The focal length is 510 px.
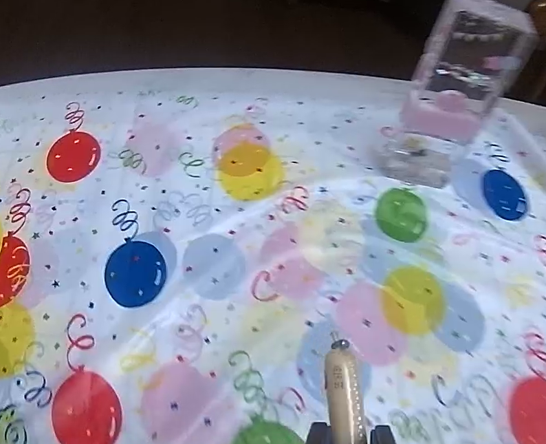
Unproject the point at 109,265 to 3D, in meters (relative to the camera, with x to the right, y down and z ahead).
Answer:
(-0.098, 0.023, 0.297)

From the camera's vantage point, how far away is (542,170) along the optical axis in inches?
14.79

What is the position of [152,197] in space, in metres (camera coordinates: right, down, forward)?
(-0.079, -0.017, 0.330)

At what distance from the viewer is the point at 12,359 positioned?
255 mm

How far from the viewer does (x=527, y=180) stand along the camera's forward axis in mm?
383

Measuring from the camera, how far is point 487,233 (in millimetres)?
343

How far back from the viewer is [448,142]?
0.328 m

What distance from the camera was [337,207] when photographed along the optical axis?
0.340 metres

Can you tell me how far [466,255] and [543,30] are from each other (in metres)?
0.511

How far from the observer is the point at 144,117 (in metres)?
0.373

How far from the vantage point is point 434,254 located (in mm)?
326

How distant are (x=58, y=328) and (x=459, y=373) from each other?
9.24 inches

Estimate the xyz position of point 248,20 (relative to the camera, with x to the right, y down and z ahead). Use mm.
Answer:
(-104, -711, 1711)

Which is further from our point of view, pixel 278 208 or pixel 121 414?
pixel 278 208

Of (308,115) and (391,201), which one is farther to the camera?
(308,115)

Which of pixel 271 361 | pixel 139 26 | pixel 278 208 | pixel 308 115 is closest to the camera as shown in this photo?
pixel 271 361

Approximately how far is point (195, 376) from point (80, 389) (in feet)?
0.211

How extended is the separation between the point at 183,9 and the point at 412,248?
1.658 m

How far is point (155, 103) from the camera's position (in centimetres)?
38.3

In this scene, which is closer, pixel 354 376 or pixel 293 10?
pixel 354 376

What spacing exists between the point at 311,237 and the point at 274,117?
0.111 meters

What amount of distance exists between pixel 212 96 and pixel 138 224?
5.12 inches

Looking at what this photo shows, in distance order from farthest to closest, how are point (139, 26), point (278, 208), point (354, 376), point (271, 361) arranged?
point (139, 26), point (278, 208), point (271, 361), point (354, 376)
